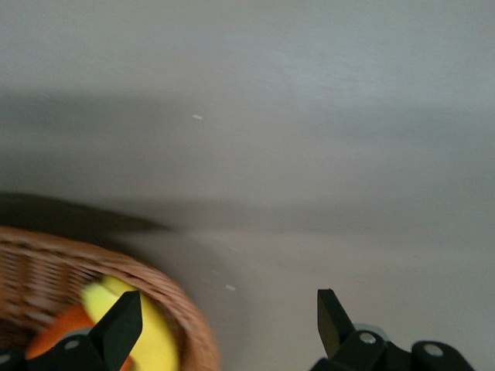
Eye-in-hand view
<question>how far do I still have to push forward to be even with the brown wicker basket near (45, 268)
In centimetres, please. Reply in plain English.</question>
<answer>About 10.5 cm along the axis.</answer>
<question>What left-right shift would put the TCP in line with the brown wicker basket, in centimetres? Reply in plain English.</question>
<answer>Estimate: 17.4 cm to the left.</answer>
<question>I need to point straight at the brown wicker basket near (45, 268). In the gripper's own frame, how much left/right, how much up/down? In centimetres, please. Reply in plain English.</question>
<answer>It's 17.4 cm to the left and 2.7 cm down in the gripper's frame.</answer>
